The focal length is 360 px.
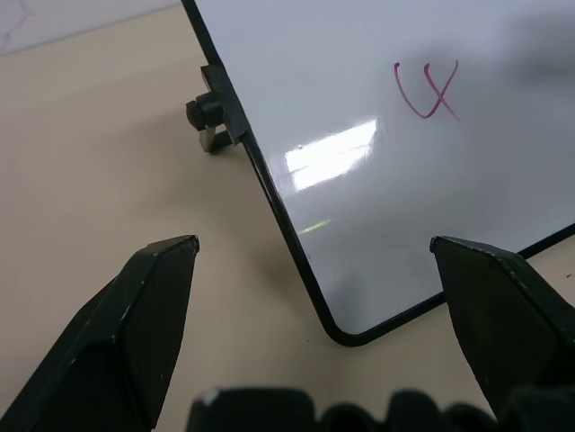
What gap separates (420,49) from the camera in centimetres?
16.4

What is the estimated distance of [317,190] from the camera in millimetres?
149

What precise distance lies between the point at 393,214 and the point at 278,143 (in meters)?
0.058

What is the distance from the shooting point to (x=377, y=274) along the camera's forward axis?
14.7 centimetres

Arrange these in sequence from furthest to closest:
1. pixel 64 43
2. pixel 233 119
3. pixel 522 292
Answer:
pixel 64 43 > pixel 233 119 > pixel 522 292

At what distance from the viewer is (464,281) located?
87 mm

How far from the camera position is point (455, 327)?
91 mm

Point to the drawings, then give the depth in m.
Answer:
[427, 91], 0.163 m

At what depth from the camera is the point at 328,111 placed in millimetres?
154

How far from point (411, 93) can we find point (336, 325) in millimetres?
109

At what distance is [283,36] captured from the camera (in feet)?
0.504

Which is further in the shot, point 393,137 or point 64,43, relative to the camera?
point 64,43

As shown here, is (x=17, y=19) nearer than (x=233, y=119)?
No

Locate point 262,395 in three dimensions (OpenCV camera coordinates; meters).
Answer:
(-0.004, 0.027, 0.054)

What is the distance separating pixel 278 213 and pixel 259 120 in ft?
0.132

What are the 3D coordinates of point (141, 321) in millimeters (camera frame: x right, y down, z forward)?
(-27, 19, 66)

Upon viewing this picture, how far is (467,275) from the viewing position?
8.6 centimetres

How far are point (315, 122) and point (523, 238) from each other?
0.352ft
